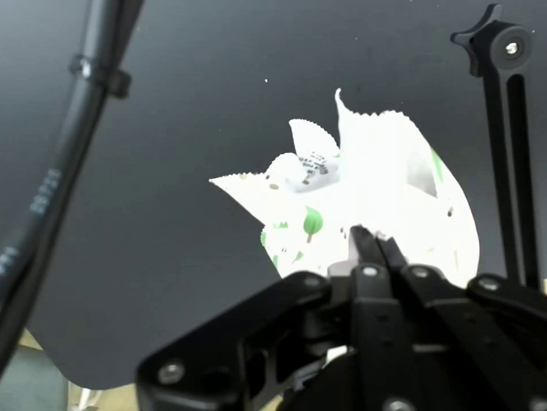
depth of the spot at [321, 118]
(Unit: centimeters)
Maybe 48.3 centimeters.
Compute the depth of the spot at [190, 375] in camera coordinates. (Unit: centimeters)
Close to 8.6 centimeters.
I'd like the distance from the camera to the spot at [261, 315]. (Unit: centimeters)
Its depth is about 10.4 centimeters.
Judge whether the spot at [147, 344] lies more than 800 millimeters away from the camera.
no
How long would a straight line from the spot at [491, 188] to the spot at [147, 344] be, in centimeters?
My estimate is 53.7 centimeters.
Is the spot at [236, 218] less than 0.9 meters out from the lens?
yes
